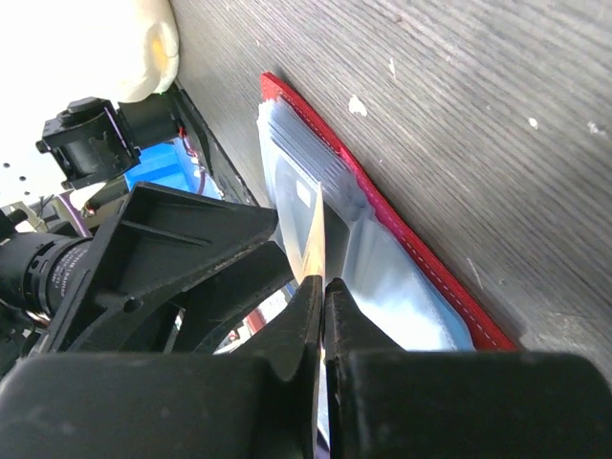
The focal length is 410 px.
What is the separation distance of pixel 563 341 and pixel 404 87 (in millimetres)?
75

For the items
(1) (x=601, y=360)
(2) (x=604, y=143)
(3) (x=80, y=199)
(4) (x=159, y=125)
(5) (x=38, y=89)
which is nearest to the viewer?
(2) (x=604, y=143)

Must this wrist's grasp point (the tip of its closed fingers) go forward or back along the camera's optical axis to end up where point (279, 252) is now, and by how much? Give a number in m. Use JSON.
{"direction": "forward", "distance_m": 0.104}

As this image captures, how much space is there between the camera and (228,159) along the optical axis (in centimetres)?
40.6

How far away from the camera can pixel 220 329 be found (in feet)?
0.826

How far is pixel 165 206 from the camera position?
22.8cm

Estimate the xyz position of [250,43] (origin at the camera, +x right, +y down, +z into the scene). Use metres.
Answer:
(-0.027, -0.090, 0.203)

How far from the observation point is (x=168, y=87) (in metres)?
0.449

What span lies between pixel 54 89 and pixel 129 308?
677 millimetres

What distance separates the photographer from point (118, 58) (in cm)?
34.7

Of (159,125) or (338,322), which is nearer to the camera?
(338,322)

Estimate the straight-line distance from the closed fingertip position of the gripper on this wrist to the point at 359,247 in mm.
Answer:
24

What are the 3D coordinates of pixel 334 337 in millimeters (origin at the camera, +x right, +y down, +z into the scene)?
(6, 23, 88)

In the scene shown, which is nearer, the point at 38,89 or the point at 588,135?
the point at 588,135

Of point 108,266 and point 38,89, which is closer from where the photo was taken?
point 108,266

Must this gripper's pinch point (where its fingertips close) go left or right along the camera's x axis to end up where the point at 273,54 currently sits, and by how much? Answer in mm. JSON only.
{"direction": "left", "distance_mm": 20}

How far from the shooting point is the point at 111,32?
1.089 ft

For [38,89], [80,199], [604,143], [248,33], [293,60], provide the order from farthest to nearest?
[80,199] → [38,89] → [248,33] → [293,60] → [604,143]

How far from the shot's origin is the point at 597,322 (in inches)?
3.27

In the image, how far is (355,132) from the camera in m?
0.145

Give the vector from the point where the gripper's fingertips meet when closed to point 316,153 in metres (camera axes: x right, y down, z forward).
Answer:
(-0.002, -0.050, 0.015)

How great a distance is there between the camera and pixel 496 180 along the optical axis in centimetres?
9.2

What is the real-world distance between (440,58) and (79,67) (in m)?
0.346

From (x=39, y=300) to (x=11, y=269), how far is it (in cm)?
3.4

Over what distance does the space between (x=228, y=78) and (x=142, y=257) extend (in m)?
0.129

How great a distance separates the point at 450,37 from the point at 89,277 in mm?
190

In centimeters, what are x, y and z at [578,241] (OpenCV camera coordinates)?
(5.4, 0.2, 7.9)
